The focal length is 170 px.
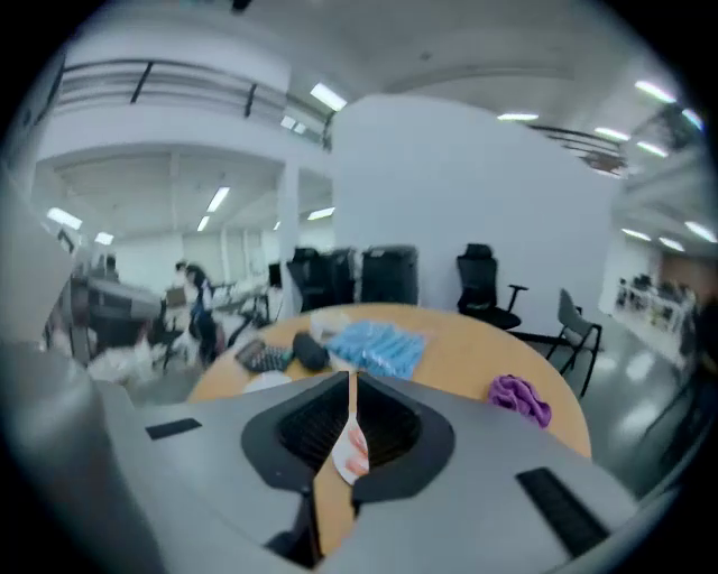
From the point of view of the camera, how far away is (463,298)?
159.5cm

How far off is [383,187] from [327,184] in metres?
1.320

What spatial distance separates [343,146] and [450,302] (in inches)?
110.41

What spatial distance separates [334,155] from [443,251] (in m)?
2.302

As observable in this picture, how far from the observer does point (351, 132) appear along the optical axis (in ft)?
6.875

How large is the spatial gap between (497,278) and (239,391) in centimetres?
233.8

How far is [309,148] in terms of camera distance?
218.2 cm

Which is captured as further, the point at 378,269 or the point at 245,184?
the point at 245,184

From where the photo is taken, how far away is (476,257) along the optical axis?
5.386 feet

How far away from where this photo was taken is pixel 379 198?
2.112 meters

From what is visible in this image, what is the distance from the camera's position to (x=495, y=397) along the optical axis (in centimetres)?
23.5

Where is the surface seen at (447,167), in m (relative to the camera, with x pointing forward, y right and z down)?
(1.606, 1.084, -1.440)

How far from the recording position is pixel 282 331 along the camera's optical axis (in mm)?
620

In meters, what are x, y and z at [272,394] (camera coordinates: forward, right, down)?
(0.071, -0.042, 0.052)

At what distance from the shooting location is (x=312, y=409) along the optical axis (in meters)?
0.070

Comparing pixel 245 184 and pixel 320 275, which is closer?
pixel 320 275

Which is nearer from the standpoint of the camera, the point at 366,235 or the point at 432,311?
the point at 432,311

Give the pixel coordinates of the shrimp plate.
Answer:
(352,451)
